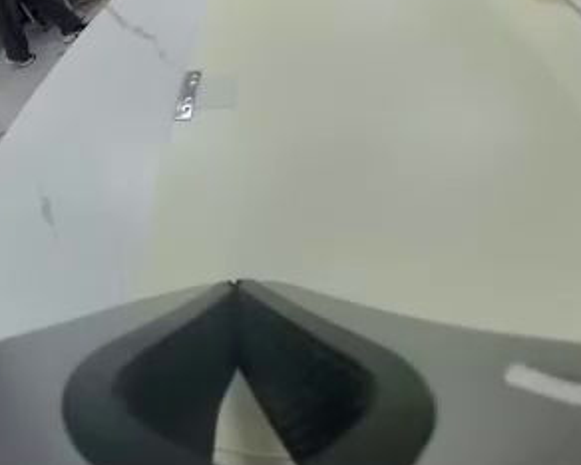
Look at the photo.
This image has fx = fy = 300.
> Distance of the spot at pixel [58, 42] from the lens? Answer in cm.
156.3 cm
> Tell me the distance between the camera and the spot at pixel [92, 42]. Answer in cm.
21.1 cm
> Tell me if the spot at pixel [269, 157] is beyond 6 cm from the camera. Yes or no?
Yes
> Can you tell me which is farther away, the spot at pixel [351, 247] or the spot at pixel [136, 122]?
The spot at pixel [136, 122]
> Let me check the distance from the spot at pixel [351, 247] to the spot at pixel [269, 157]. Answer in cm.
5.9 cm
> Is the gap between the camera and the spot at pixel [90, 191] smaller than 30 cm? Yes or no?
Yes
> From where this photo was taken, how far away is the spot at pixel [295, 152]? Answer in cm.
14.7 cm
